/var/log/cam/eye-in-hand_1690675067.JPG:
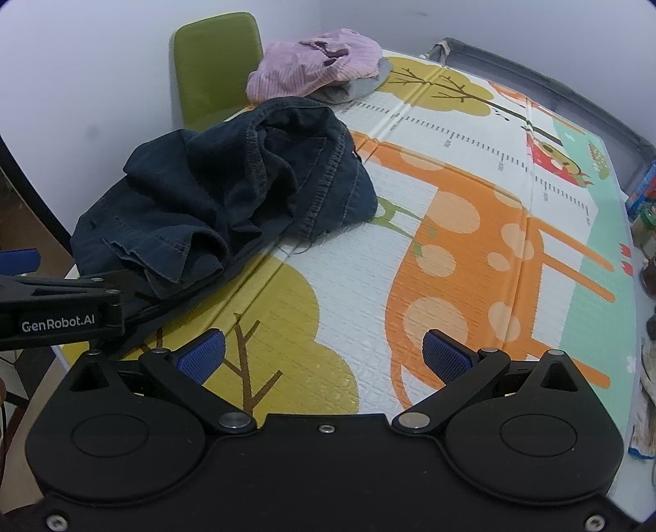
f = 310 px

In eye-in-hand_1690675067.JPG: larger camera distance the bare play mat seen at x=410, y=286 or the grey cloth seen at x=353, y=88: The grey cloth.
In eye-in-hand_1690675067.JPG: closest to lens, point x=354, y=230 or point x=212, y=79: Point x=354, y=230.
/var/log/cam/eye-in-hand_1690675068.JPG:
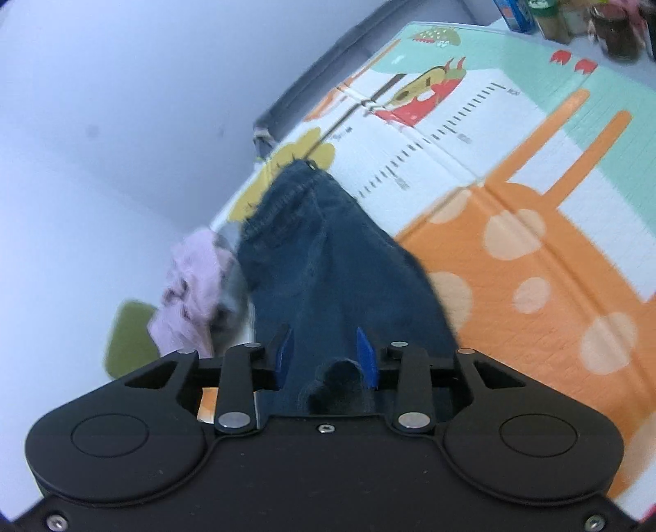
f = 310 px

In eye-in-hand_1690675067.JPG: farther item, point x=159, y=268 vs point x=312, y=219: Point x=312, y=219.
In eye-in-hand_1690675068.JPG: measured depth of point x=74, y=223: 50.4 inches.
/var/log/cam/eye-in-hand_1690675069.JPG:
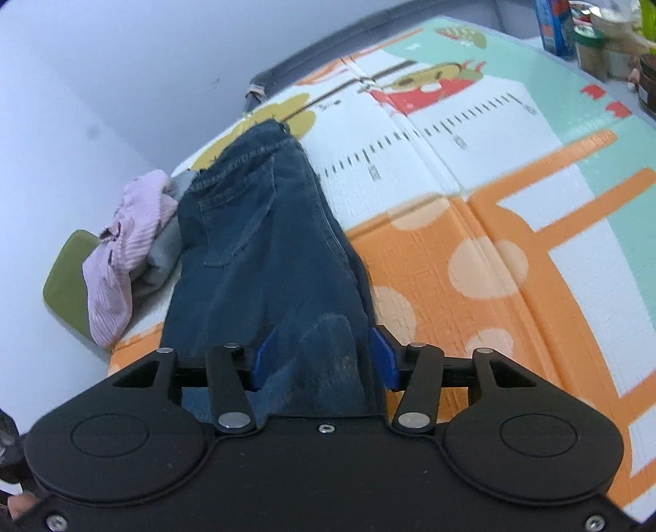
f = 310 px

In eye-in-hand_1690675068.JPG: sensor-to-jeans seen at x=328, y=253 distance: 14.3 inches.
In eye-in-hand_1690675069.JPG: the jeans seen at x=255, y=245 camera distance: 11.8 inches.
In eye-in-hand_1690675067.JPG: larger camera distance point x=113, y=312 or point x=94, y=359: Point x=113, y=312.
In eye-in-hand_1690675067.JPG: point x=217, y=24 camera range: 36.2 inches.
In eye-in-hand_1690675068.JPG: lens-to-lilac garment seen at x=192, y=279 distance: 19.2 inches.
